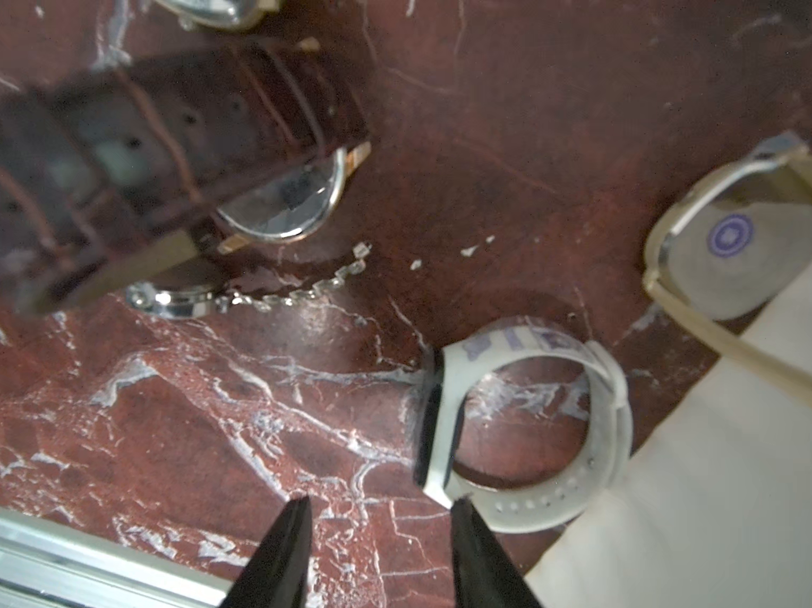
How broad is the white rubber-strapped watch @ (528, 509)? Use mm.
Just about 66 mm.

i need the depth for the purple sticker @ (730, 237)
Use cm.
Maybe 8.8 cm.

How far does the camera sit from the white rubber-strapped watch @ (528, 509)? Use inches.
Its depth is about 5.0 in.

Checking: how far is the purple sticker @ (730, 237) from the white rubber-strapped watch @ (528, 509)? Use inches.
Just about 3.8 in.

